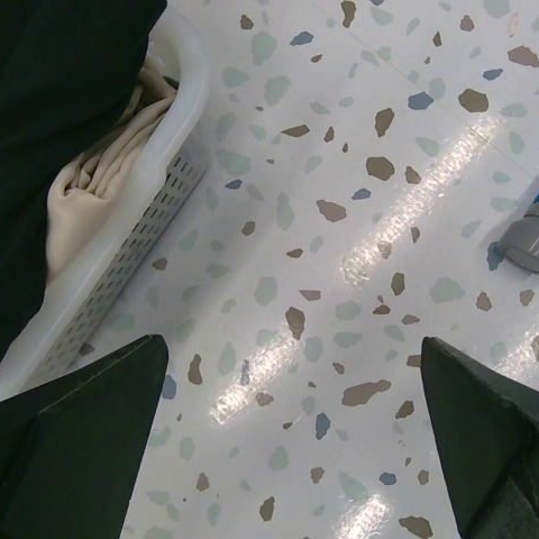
> I'm aiming for the white basket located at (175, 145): left or right from here?
Left.
> How far must the jaws travel forward to reach the level of the white basket? Use meters.
0.086 metres.
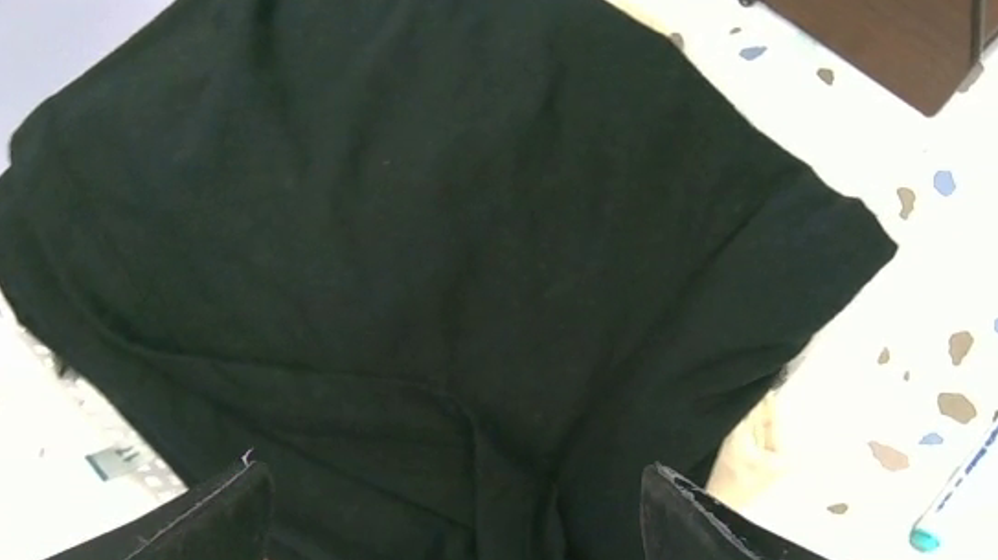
> I'm aiming for the blue pen: left or right from here?
Right.
> How far must the jaws travel forward to reach the level of the black cloth located at (397, 223)? Use meters.
0.125 metres.
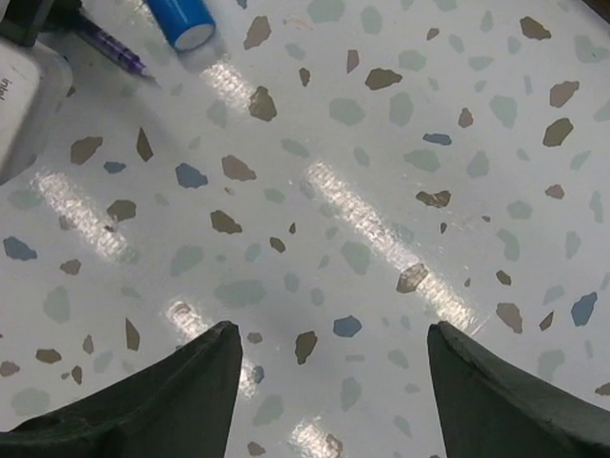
> I'm aiming for the purple pen: left or right from here?
Left.
> How far must the jaws travel forward to reach the level of the purple pen? Use meters.
0.179 metres.
